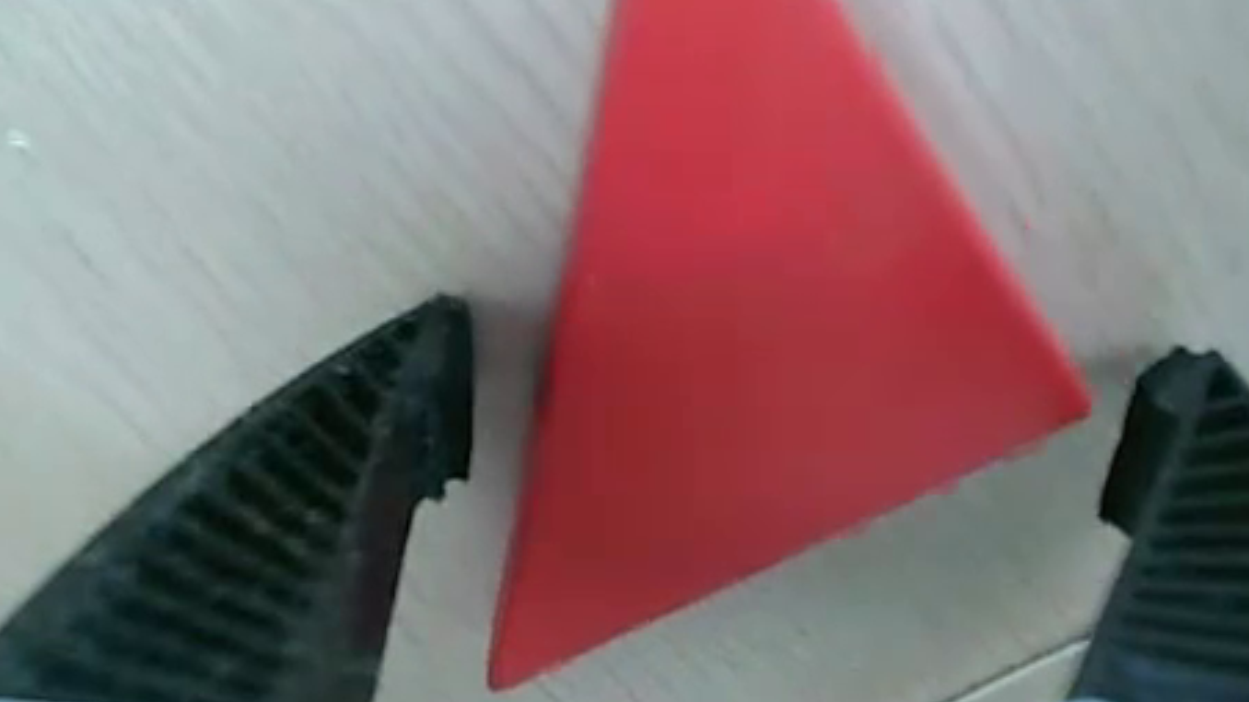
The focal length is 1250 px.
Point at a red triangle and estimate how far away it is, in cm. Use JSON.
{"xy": [797, 344], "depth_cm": 11.5}
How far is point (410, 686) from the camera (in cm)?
14.7
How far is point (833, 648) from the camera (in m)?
0.14
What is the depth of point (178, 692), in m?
0.08
